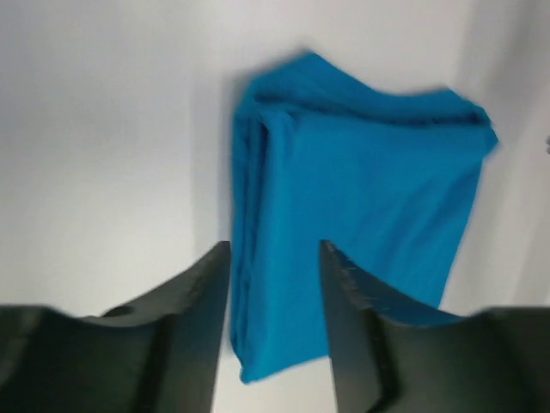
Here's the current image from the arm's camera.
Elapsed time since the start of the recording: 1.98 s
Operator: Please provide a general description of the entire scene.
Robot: A piece of blue fabric lies on a pale, whitish surface. Two dark gripper fingers extend into view from the bottom edge, partly in front of the fabric. The image is somewhat blurry.
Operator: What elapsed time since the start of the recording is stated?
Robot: The stated elapsed time is 1.98 s.
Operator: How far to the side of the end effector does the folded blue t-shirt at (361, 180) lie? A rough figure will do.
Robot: Right 6 cm
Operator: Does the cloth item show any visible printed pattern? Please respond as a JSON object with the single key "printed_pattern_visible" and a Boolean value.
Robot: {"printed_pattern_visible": false}
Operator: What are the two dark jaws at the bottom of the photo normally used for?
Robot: They are normally used for grasping and holding objects.
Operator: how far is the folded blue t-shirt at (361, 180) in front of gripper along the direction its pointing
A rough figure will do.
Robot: 8 cm
